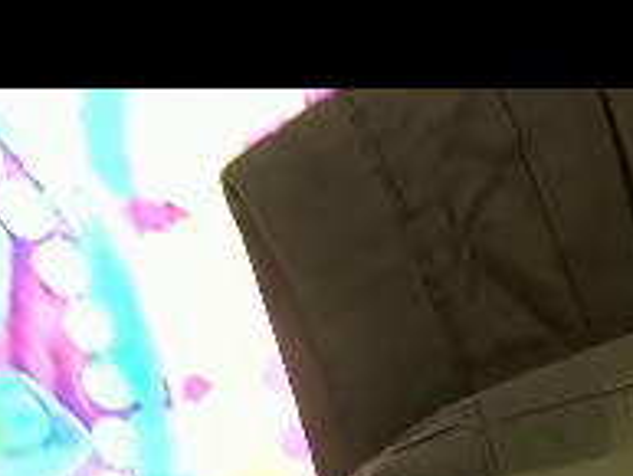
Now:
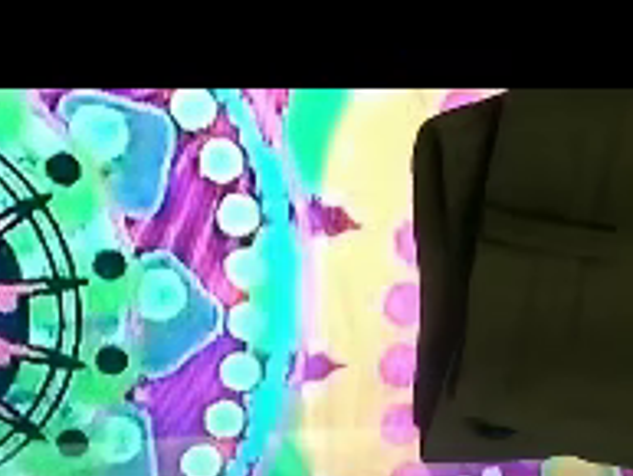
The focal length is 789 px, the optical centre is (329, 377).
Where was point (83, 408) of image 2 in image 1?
out of view
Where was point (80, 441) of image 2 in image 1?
out of view
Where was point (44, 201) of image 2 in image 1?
out of view
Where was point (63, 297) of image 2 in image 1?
out of view
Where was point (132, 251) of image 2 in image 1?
out of view
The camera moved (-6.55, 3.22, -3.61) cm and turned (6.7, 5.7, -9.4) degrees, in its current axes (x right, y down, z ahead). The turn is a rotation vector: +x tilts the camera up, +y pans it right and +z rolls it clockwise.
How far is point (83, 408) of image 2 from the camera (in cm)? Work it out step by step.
Match in image 1: out of view, so can't triangulate
Estimated depth ≈ 28.7 cm
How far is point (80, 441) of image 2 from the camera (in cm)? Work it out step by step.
Match in image 1: out of view, so can't triangulate
Estimated depth ≈ 29.1 cm
